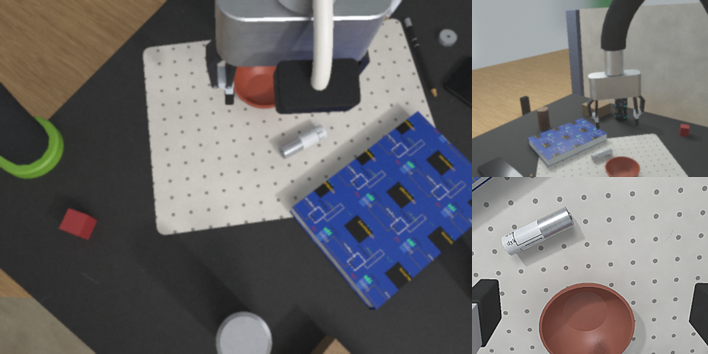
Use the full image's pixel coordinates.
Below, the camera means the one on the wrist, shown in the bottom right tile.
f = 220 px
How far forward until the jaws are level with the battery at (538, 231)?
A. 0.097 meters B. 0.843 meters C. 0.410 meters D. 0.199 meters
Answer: A. 0.097 meters
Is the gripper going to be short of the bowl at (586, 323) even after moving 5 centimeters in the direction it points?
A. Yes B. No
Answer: A. Yes
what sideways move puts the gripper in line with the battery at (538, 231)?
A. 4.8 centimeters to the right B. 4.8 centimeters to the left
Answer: B. 4.8 centimeters to the left
